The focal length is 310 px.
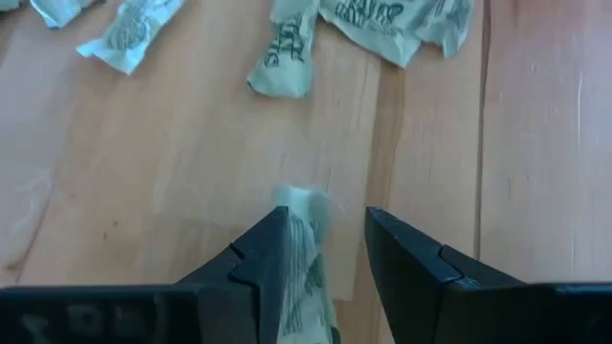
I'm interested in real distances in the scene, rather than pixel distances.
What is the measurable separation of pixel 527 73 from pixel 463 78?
2.8 cm

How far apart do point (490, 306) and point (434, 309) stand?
17 millimetres

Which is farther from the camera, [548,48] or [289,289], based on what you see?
[548,48]

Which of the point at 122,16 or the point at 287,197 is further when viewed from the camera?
the point at 122,16

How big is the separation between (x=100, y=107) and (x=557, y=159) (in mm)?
196

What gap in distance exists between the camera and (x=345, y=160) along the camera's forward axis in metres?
0.128

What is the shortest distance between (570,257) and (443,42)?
0.098 metres

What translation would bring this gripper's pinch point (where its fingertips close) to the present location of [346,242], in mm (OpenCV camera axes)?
(6, 9, 11)

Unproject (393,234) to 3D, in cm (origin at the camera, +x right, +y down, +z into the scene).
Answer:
(2.4, 1.7, 8.3)

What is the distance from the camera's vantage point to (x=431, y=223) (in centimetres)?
12.1

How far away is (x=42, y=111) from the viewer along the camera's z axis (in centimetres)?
14.0

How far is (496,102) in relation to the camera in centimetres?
13.1

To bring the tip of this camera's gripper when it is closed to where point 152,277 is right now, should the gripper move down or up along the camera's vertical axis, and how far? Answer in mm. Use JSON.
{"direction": "down", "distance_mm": 23}

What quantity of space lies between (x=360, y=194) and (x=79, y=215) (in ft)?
0.379

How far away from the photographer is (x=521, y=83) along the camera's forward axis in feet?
0.435

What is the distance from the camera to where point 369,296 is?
11.6 centimetres

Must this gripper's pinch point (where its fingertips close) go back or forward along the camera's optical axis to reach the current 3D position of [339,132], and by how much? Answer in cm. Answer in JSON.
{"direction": "forward", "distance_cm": 2.2}

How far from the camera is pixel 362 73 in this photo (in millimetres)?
137

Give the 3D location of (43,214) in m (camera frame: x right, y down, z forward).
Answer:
(-0.108, 0.018, 0.129)

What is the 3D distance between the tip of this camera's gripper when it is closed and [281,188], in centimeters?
2.8

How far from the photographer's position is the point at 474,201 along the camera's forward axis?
0.122m

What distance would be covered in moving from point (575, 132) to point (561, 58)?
0.111 feet

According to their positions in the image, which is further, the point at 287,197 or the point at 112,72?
the point at 112,72

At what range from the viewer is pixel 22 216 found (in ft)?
0.423

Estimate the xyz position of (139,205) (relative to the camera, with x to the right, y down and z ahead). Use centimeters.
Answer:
(-6.8, 1.4, 12.8)
